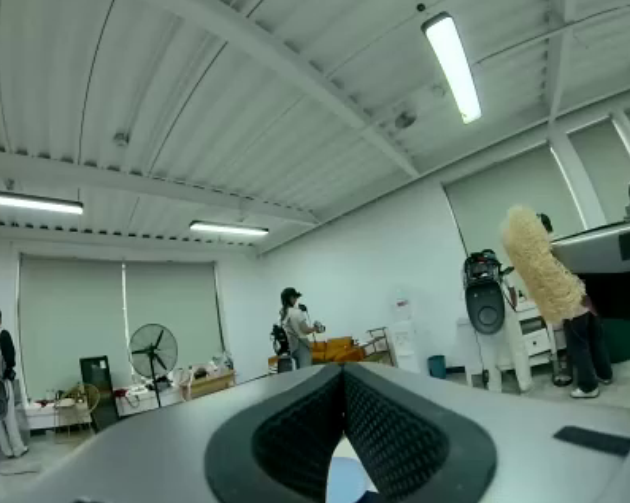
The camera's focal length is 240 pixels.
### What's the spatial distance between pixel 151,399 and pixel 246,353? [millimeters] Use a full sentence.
Taking depth into account, pixel 151,399 and pixel 246,353 are 1937mm apart.

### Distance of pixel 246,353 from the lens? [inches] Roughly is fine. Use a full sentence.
Measured from the camera, pixel 246,353 is 176in away.

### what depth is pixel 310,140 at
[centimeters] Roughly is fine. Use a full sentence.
The depth of pixel 310,140 is 224cm.

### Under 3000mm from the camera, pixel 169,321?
No.

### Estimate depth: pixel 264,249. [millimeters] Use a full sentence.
Pixel 264,249 lies at roughly 5168mm from the camera.

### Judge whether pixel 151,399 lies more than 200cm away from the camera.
Yes.

